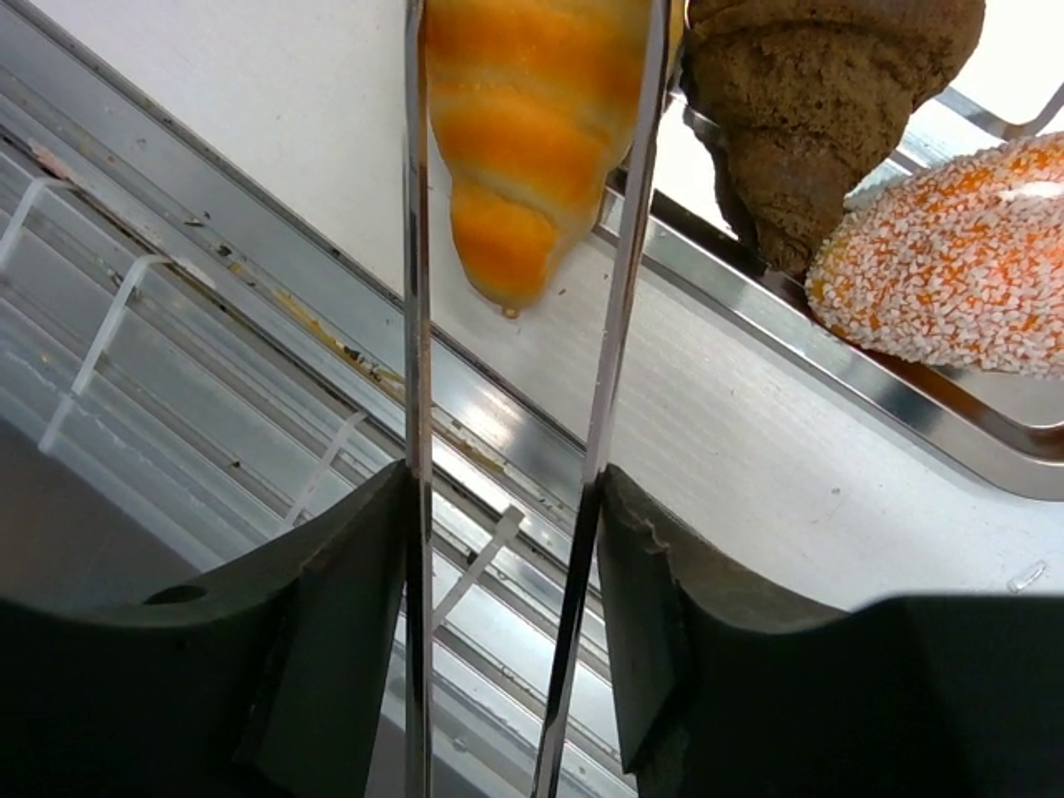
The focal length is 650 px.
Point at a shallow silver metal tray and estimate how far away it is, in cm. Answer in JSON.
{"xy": [782, 316], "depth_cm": 20.4}
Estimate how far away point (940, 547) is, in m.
0.22
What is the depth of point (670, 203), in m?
0.21
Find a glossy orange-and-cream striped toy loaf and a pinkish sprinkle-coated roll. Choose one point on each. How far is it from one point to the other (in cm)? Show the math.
Glossy orange-and-cream striped toy loaf: pixel (507, 150), depth ≈ 16.9 cm
Pinkish sprinkle-coated roll: pixel (965, 250), depth ≈ 15.8 cm
Difference in the image plane ≈ 11.6 cm
Depth difference = 16.9 - 15.8 = 1.1 cm
Total distance = √(difference in the image plane² + depth difference²) = √(11.6² + 1.1²) = 11.7 cm
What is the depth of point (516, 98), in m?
0.16
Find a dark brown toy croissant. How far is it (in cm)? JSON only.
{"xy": [815, 100], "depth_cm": 16.1}
